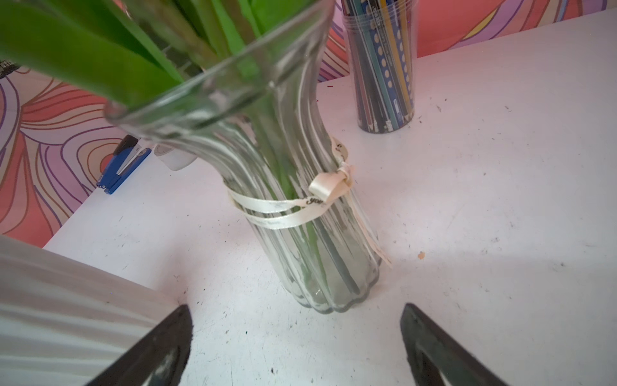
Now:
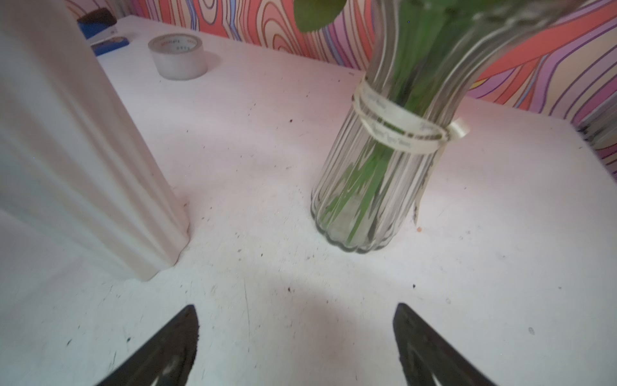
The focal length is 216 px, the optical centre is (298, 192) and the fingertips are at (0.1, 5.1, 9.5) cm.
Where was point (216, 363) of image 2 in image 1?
out of view
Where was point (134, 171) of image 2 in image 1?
[81, 312]
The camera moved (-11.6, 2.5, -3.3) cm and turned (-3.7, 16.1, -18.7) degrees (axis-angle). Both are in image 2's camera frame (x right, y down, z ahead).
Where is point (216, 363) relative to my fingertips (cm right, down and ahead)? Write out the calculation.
In image 1: out of view, so can't triangulate
Depth ≈ 17.9 cm
Right of the camera ≈ -6.7 cm
Down from the camera ≈ 13.2 cm
Offset = (right, down, depth) − fingertips = (-6.7, 13.2, 17.9) − (0.1, 5.1, 9.5) = (-6.8, 8.1, 8.4) cm
Between the fingers? no
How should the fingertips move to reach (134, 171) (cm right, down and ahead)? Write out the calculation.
In image 1: (81, 312)
Lens distortion: small
Without the rotation = (81, 312) rotated by (3.7, -16.1, 18.7) degrees = (-129, 226)
Parallax in x = -129 − 134 = -263 px
Pixels from centre = -129 − 298 = -427 px
Depth = (focal length × move right − pixels from centre × move ahead) / parallax = (216 × (-11.6) − (-427) × (-3.3)) / (-263) = (-2505.6 − 1409.1) / (-263) = -3914.7 / (-263) = 14.9 cm
Right of the camera = (x − centre x) × depth / focal length = (134 − 298) × 14.9 / 216 = -11.3 cm
Down from the camera = (y − centre y) × depth / focal length = (171 − 192) × 14.9 / 216 = -1.4 cm
Offset = (right, down, depth) − fingertips = (-11.3, -1.4, 14.9) − (0.1, 5.1, 9.5) = (-11.4, -6.5, 5.4) cm
Between the fingers? no
